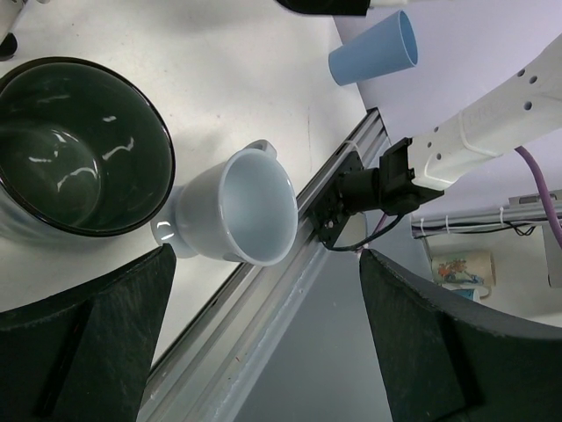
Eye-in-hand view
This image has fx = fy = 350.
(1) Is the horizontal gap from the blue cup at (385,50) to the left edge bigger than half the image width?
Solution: Yes
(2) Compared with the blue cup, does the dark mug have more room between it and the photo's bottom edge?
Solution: No
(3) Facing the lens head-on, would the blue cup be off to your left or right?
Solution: Left
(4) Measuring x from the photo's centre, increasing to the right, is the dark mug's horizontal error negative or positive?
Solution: Negative
